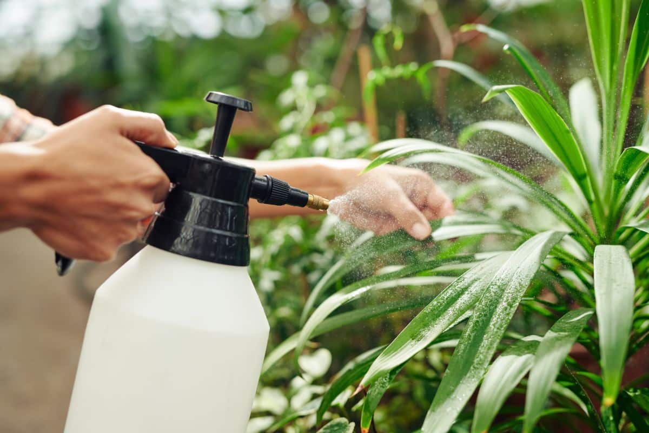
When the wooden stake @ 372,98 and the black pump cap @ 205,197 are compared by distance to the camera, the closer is the black pump cap.
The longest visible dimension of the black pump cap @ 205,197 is 15.2cm.
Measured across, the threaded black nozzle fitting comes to 2.5cm.
